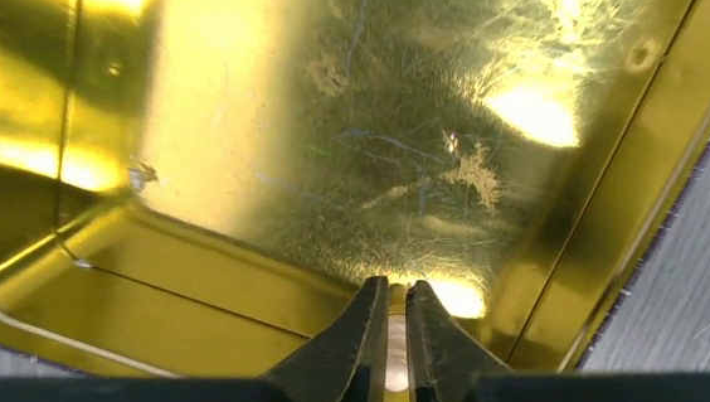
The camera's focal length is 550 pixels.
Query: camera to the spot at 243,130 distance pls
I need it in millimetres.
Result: 181 mm, roughly.
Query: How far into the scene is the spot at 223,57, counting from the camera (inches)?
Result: 6.8 in.
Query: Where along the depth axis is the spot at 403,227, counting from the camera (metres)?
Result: The depth is 0.183 m.
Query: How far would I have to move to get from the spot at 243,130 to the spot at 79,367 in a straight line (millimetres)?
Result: Somewhere around 84 mm.
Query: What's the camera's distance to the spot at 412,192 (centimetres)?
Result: It's about 17.8 cm away.
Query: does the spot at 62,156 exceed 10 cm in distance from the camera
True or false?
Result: true
